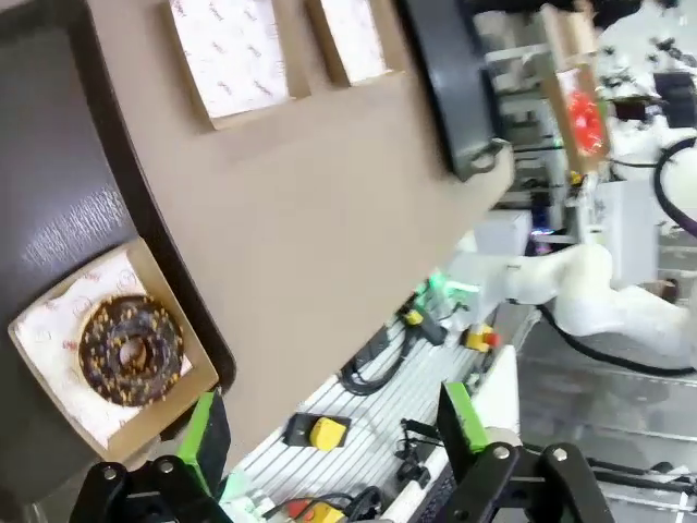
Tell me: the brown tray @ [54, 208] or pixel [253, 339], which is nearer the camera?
That's the brown tray @ [54, 208].

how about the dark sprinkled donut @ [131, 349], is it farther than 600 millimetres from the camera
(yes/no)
No.

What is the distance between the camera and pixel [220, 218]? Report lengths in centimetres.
36.4 centimetres, roughly.

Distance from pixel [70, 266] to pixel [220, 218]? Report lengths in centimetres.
Roughly 15.1 centimetres in a straight line.

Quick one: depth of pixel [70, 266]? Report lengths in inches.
Around 10.2 inches.

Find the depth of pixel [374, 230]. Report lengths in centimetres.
I'd say 53.0 centimetres.

